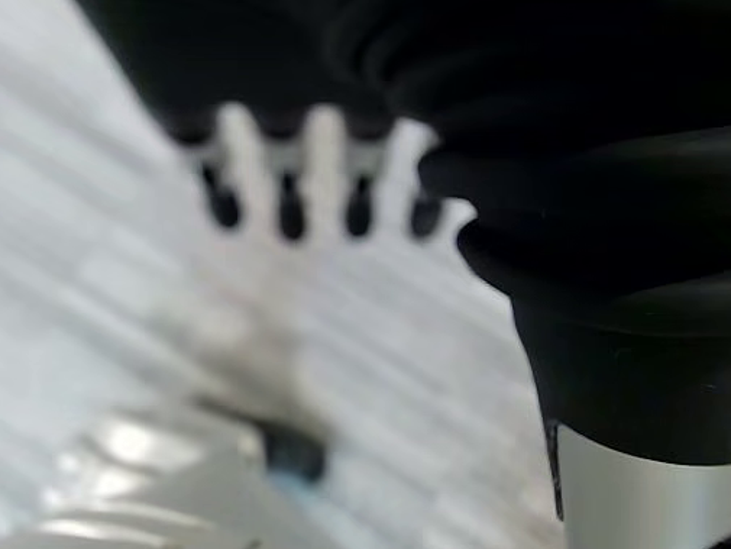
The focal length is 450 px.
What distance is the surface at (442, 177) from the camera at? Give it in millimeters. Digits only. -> 81
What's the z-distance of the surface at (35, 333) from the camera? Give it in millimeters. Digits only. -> 544
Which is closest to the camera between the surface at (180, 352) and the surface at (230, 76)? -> surface at (230, 76)
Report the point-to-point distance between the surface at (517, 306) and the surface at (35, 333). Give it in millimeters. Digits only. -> 641
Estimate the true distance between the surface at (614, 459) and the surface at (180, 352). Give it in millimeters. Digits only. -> 554
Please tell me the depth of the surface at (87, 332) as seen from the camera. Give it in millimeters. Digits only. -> 552
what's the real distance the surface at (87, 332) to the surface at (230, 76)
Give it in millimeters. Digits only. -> 567
